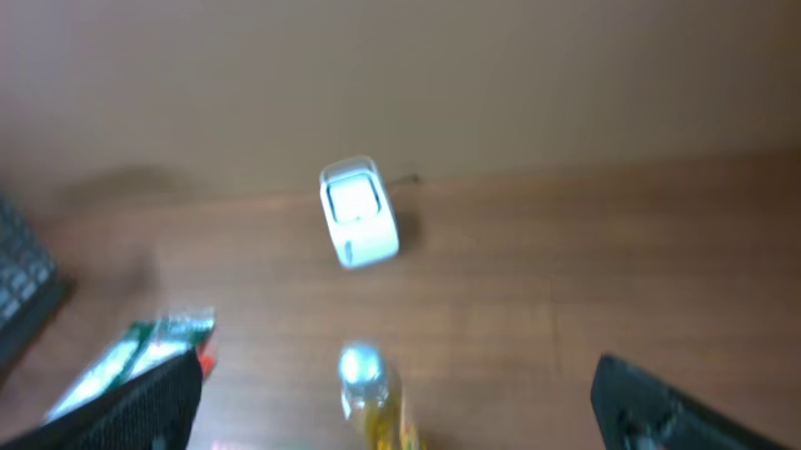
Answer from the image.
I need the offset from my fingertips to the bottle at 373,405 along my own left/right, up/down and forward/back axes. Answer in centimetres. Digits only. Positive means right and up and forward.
[-1.7, -16.0, +13.1]
